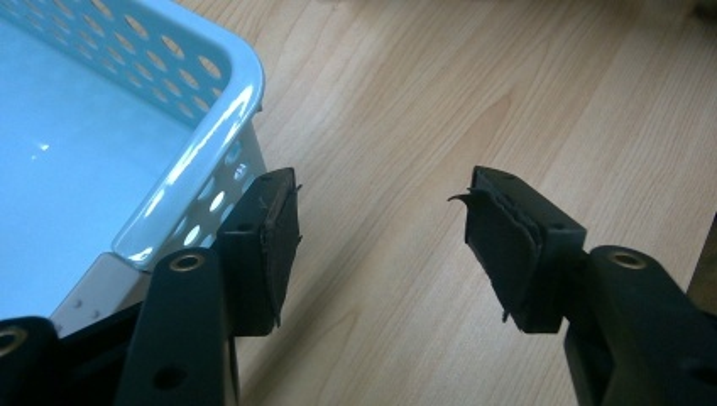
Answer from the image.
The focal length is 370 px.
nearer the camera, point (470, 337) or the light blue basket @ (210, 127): The light blue basket @ (210, 127)
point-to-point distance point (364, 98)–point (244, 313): 14.6 cm
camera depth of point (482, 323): 16.6 cm
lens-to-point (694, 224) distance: 18.7 cm
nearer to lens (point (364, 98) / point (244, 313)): Point (244, 313)
